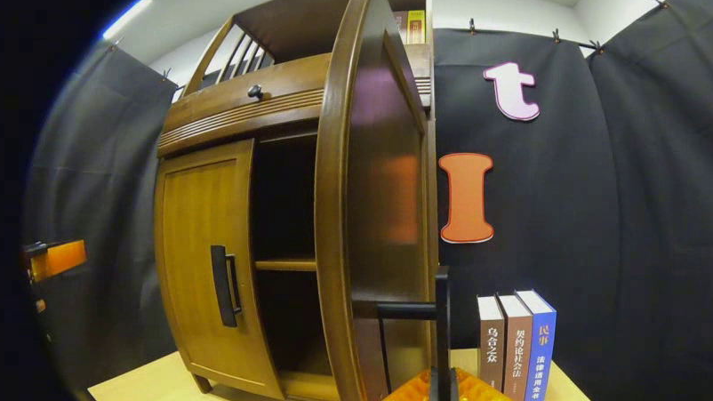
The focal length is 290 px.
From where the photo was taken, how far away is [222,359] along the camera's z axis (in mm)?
457

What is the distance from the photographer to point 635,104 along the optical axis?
22.99 inches

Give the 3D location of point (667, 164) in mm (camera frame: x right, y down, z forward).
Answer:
(883, -179, 454)

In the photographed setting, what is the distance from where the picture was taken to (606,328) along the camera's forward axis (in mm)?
606

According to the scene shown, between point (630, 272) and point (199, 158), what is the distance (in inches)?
49.38

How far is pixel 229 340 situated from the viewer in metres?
0.449

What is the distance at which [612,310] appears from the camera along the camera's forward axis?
2.011 ft

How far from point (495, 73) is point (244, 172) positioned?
0.966 meters

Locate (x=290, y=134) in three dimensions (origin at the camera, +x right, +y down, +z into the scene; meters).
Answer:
(-0.114, -0.123, 0.454)

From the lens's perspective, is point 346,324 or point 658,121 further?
point 658,121

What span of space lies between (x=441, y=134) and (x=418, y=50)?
0.565 metres

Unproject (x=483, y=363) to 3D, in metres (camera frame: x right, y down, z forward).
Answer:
(0.195, 0.306, 0.363)

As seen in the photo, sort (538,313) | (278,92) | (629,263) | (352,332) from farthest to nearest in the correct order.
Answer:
1. (629,263)
2. (278,92)
3. (538,313)
4. (352,332)

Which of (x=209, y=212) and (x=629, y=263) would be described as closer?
(x=209, y=212)

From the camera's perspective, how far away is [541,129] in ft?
2.707

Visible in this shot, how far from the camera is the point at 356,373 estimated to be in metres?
0.125

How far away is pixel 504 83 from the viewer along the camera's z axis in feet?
2.928

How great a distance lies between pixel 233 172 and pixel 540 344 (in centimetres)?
62.3

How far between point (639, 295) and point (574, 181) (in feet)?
1.674

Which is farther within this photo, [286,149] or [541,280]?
[541,280]

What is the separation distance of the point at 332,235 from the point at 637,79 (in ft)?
3.842

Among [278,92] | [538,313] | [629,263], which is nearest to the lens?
[538,313]

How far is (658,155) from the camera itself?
495 millimetres
